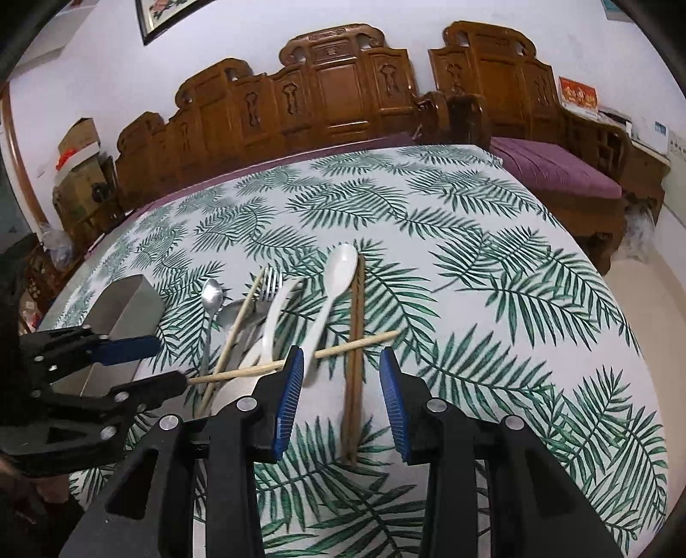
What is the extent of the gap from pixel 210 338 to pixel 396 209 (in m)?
0.287

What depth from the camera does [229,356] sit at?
0.218m

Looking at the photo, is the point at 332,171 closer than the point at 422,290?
No

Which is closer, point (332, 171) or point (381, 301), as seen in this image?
point (381, 301)

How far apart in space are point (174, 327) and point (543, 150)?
129.4cm

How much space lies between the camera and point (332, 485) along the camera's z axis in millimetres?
133

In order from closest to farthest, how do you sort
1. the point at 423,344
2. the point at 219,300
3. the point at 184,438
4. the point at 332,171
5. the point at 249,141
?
the point at 184,438 → the point at 423,344 → the point at 219,300 → the point at 332,171 → the point at 249,141

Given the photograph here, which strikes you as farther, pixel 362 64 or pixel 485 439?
pixel 362 64

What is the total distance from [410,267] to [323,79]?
123.2 cm

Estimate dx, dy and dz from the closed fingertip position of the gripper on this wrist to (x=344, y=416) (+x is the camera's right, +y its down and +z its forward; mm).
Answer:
(1, 50, 37)

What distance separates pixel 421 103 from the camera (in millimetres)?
753

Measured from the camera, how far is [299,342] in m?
0.223

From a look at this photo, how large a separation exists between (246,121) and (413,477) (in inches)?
59.76

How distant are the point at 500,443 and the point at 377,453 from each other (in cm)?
10.5

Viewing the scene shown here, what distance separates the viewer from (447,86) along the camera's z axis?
903 millimetres

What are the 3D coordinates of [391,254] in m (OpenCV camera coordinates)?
(0.055, -0.038, 0.282)

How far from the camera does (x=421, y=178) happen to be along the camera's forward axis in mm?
419

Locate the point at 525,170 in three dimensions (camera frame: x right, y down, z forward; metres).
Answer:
(0.560, -0.362, 0.597)

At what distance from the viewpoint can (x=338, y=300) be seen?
0.250 metres

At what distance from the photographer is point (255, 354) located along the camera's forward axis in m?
0.212

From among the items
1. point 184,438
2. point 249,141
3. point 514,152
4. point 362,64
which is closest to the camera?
point 184,438

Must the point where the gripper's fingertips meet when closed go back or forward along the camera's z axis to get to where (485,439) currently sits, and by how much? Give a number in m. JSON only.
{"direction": "back", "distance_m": 0.067}

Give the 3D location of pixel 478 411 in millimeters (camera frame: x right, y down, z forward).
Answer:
(92, 82, 147)

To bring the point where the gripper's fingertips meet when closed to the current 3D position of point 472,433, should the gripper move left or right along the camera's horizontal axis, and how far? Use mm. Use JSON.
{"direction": "right", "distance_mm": 38}

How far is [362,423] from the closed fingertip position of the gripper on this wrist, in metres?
0.064

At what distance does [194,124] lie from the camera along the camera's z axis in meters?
1.146

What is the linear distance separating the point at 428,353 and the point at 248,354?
0.148 metres
